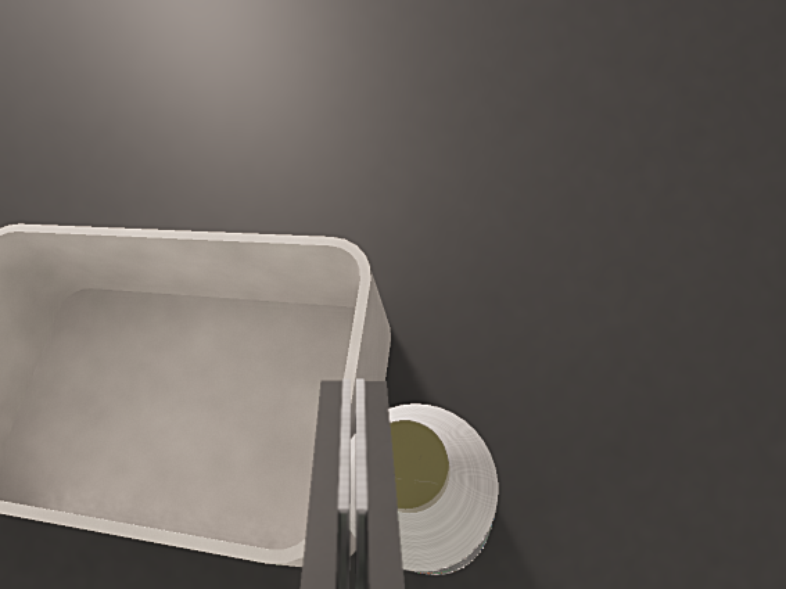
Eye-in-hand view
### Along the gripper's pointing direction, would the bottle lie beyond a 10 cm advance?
nope

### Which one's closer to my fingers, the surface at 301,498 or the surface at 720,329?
the surface at 301,498

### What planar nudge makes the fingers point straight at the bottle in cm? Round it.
2 cm to the right; 7 cm down

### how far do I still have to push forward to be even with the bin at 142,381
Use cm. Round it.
approximately 24 cm

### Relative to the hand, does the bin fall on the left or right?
left

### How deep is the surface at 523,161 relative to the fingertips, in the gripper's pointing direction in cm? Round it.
approximately 33 cm

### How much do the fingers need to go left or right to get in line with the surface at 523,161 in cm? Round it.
12 cm to the right

